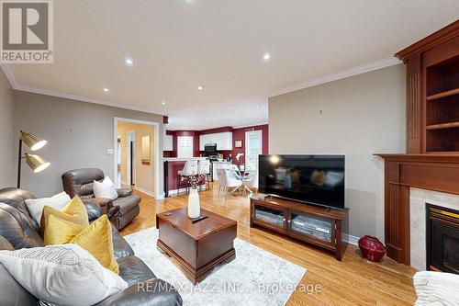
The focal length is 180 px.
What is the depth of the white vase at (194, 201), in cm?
217.4
